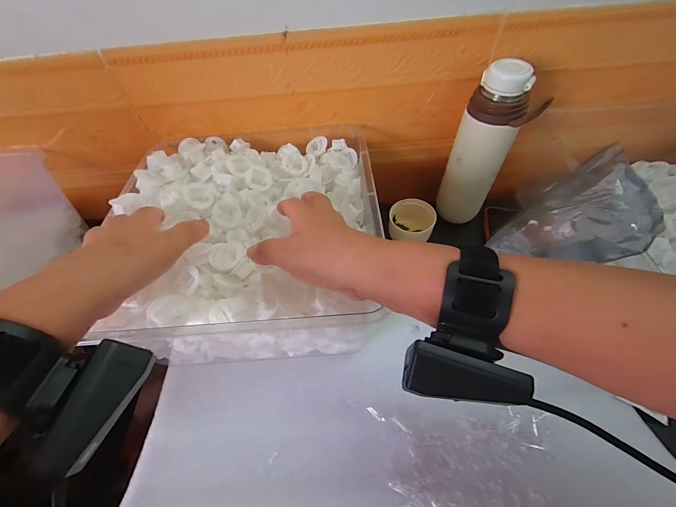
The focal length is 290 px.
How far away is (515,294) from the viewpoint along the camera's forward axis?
0.532 ft

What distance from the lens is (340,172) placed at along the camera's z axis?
0.382 metres

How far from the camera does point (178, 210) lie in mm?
336

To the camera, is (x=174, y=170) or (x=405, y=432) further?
(x=174, y=170)

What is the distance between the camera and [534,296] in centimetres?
15.8

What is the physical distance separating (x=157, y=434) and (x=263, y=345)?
154 mm

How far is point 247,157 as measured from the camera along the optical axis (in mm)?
378

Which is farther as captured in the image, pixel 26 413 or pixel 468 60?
pixel 468 60

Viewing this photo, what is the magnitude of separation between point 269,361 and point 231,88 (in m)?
0.347

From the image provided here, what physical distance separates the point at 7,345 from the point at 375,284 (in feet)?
0.646

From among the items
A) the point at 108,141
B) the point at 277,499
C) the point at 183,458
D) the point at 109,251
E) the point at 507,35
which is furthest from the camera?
the point at 108,141

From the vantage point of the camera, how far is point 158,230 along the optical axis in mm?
238

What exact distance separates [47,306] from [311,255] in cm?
15.5

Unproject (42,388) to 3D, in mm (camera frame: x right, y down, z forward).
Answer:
(-163, 74, 160)

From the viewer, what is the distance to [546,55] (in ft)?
1.153

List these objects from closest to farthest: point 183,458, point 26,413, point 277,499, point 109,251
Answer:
point 26,413 < point 109,251 < point 277,499 < point 183,458

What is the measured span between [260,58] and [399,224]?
29.8cm

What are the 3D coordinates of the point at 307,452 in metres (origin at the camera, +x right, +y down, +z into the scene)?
(-0.032, 0.206, 0.301)

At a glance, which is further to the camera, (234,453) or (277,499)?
(234,453)

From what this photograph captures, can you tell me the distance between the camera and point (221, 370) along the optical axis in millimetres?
355

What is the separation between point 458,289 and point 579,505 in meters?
0.255

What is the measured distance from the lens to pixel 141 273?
0.707 ft

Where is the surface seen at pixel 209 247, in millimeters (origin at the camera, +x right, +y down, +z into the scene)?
(-141, -7, 317)
